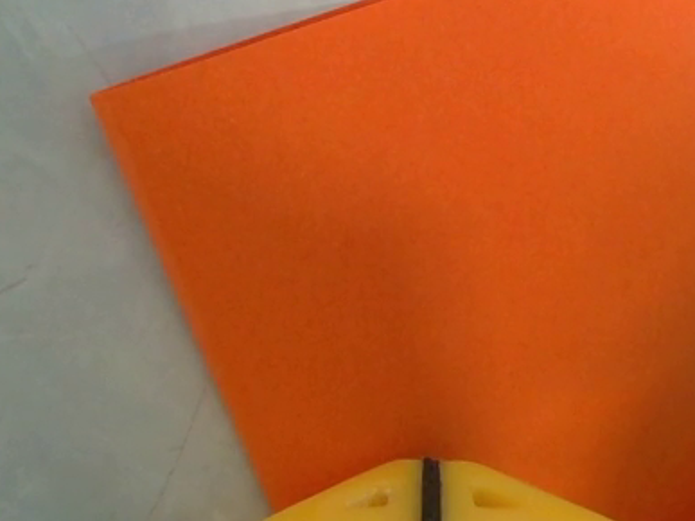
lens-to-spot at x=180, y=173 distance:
74 millimetres
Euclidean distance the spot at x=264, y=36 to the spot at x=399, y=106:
17 millimetres
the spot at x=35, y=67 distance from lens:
67 millimetres
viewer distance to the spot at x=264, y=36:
74 millimetres
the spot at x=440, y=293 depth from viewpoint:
89 millimetres
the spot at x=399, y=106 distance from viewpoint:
81 millimetres
